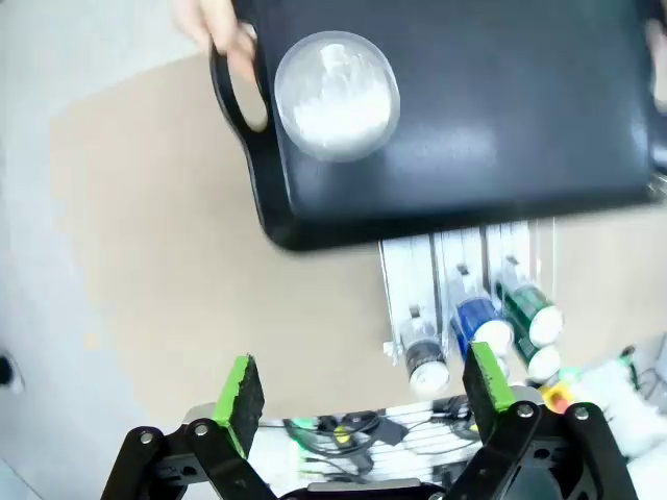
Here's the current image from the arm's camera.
Q1. What's the camera's distance to point <94, 54> in mm?
A1. 1161 millimetres

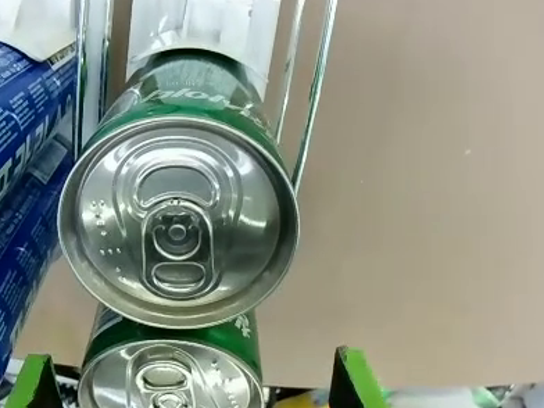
Q2. What's the camera's distance to the rack at <310, 67> in mm?
A2. 232 millimetres

